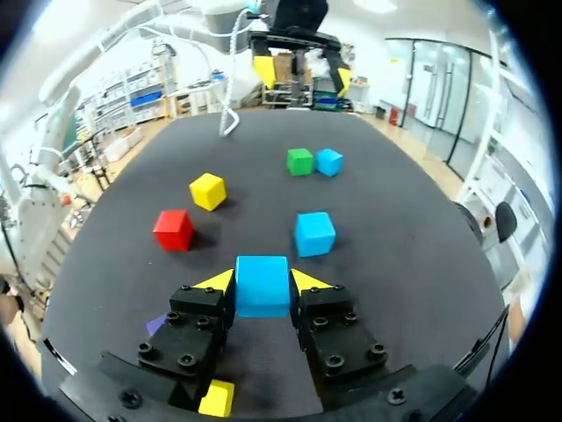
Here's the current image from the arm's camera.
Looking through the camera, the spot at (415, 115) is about 273.9 cm away.
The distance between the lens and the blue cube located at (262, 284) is 9.0 cm.
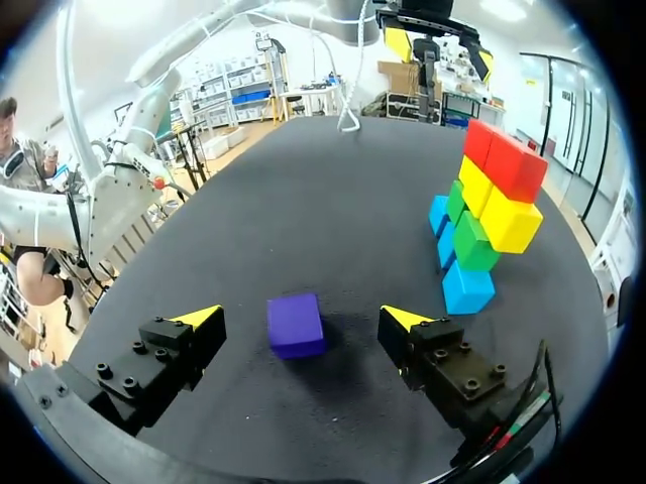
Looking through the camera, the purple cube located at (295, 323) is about 10.8 cm away.
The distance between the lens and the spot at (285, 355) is 11.1 cm.
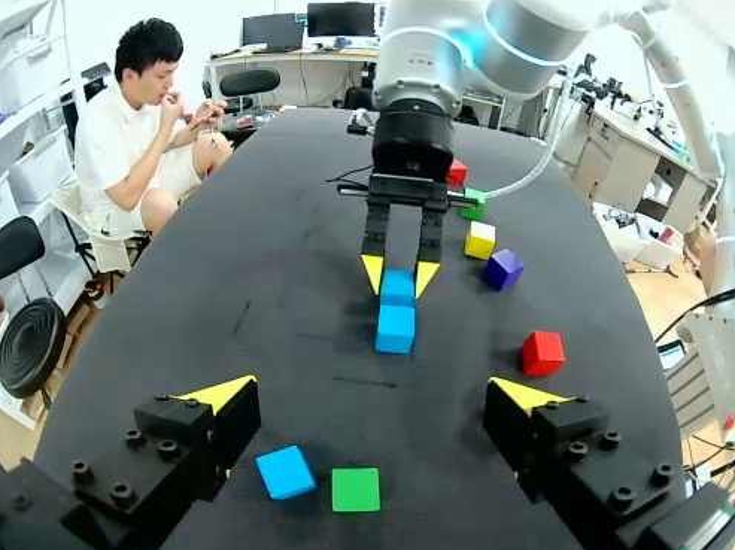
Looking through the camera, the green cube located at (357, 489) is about 16.7 cm away.
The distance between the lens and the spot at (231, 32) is 219.7 cm.
